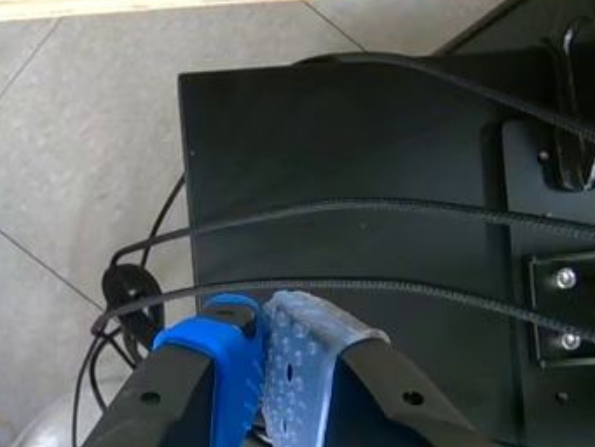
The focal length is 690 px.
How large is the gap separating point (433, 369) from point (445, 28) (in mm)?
642

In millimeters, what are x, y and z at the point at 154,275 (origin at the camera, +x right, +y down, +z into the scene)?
(-174, 63, 820)

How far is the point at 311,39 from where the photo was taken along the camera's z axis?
87.9cm

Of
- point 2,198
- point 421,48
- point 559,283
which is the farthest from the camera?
point 421,48

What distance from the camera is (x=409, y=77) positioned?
0.367m

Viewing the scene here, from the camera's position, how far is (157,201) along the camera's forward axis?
829 millimetres

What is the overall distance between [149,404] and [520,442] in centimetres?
31.4

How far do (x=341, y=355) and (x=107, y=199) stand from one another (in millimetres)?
760

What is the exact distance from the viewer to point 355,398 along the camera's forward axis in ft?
0.310

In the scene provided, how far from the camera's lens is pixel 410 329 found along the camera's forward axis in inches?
14.08

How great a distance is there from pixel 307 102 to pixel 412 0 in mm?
601

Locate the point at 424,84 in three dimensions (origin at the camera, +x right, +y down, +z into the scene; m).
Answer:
(0.063, -0.069, 0.368)

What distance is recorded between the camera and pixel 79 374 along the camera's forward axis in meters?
0.787

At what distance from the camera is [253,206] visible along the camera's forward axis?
1.144 feet

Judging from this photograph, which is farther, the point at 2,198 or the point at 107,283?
the point at 2,198

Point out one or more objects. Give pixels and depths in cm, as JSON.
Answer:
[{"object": "black box", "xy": [377, 177], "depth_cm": 36.1}]

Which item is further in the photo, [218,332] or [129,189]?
[129,189]

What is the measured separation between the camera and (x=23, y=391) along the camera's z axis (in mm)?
782
